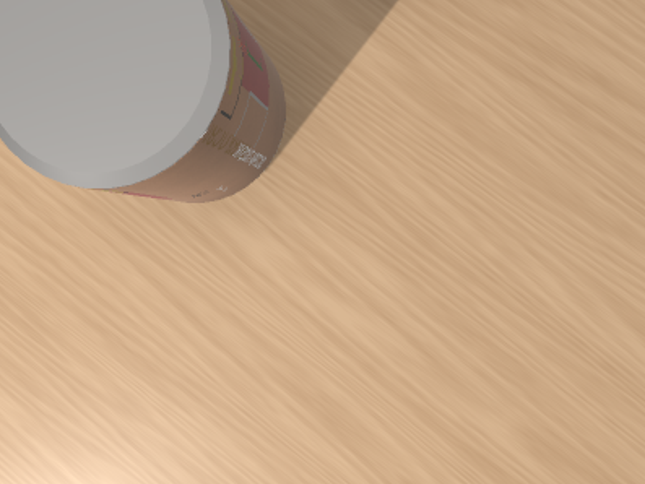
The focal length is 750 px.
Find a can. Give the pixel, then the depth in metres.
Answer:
[125,67], 0.199 metres

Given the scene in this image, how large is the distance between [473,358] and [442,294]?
0.092 feet

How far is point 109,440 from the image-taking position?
12.42 inches

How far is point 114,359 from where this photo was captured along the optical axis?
315 mm

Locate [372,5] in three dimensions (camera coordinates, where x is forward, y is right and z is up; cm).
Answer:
(30.2, 2.0, 9.4)

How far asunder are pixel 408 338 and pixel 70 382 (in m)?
0.146

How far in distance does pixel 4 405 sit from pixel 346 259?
164 millimetres

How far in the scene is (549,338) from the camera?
297mm

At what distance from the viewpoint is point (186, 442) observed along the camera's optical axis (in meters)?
0.312

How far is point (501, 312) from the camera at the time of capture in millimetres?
299

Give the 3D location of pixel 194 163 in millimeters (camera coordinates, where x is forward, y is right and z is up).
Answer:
(216, -37, 23)

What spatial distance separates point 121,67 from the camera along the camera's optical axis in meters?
0.199

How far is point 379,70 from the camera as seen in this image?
0.302 m

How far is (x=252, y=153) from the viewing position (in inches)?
10.46

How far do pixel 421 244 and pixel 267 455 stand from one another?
4.26 inches
